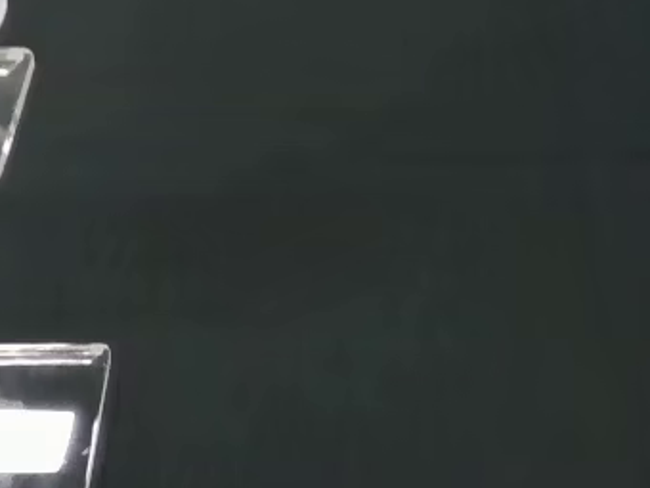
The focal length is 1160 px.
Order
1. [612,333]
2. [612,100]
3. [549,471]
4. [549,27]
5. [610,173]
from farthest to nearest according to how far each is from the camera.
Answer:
[549,27] > [612,100] > [610,173] > [612,333] > [549,471]

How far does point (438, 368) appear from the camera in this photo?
22.80 inches

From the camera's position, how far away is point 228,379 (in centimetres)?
57.5

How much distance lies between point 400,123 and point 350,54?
0.264 ft

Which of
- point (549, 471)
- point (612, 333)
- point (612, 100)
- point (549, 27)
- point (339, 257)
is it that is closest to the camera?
point (549, 471)

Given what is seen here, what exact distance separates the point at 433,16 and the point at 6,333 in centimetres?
37.6

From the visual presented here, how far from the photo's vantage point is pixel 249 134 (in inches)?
28.27

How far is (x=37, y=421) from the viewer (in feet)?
1.823

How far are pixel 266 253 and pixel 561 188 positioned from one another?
0.178m

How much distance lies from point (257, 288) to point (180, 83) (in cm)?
19.3

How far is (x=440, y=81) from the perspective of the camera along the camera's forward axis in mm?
759

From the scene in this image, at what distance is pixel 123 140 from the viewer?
2.343ft

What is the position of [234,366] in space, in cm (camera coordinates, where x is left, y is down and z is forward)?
(4.5, 6.1, 58.2)

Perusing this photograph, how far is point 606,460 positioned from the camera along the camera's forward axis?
537mm

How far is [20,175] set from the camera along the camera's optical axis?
0.691 m

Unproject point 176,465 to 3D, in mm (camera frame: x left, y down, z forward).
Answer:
(68, 102, 538)

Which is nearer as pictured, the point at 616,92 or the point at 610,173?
the point at 610,173

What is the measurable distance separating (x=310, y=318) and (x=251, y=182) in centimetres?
11.4

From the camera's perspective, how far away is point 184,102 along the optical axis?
74.2 cm

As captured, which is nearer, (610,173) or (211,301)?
(211,301)

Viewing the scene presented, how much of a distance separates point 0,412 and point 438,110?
1.080 feet

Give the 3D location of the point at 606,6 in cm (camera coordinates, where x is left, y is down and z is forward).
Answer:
(-19.7, -16.6, 82.1)

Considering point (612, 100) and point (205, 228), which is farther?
point (612, 100)
